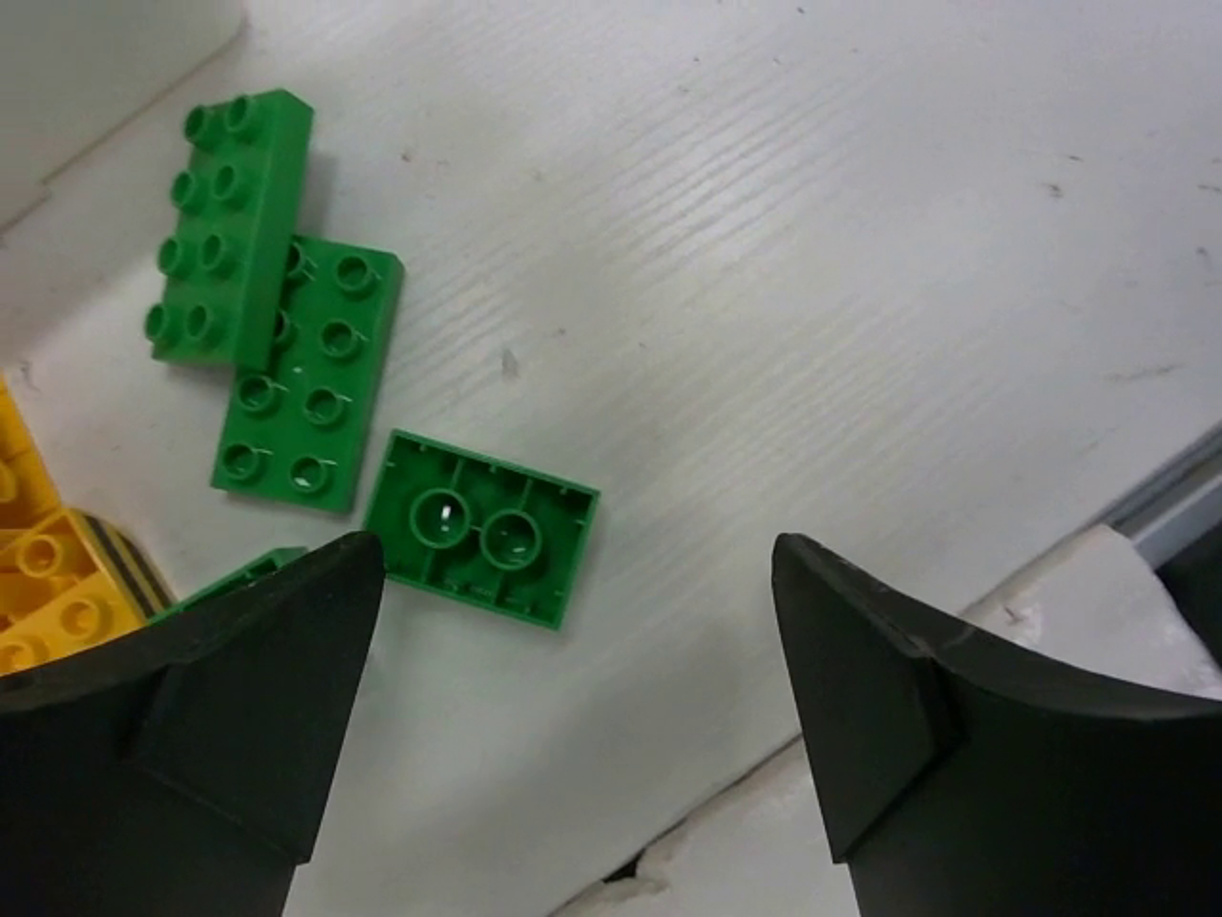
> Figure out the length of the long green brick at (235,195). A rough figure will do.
6 cm end to end.
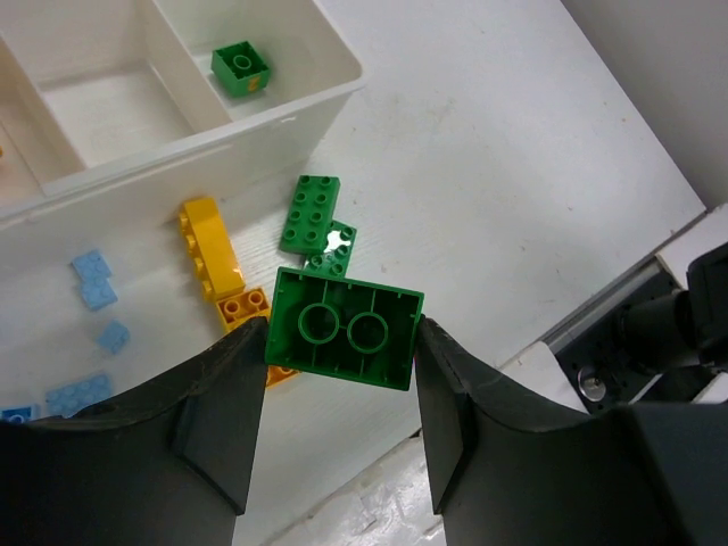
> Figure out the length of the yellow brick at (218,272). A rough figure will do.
7 cm end to end.
